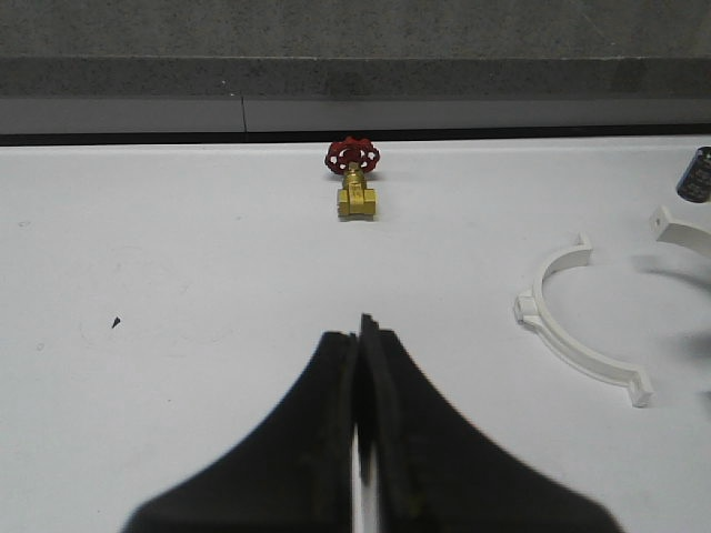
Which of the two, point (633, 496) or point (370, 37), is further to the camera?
point (370, 37)

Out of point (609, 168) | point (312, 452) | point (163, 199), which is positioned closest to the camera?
point (312, 452)

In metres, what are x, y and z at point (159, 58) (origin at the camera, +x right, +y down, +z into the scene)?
(-0.179, -0.167, 0.498)

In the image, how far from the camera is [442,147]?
22.76 inches

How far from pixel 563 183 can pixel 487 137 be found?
0.101m

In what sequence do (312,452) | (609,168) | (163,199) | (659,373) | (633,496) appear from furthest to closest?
(609,168)
(163,199)
(659,373)
(633,496)
(312,452)

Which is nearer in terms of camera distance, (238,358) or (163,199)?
(238,358)

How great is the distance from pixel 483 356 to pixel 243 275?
19.8 centimetres

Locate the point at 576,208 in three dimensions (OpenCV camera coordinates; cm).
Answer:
(20.5, -3.1, 51.1)

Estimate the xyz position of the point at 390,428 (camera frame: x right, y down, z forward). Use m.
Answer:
(0.005, 0.026, 0.075)

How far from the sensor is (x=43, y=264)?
0.445m

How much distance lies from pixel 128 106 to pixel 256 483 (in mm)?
554

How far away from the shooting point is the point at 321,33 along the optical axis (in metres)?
0.541

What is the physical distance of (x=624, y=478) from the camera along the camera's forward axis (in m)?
0.334

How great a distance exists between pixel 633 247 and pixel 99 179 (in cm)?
49.1

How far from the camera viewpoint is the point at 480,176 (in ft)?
1.784

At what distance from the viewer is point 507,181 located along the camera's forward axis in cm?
53.7

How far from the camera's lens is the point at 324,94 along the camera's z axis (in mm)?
538

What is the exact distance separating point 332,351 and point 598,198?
0.474 metres

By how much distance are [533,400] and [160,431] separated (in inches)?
9.65

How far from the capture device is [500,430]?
354 millimetres

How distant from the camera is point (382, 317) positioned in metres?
0.418
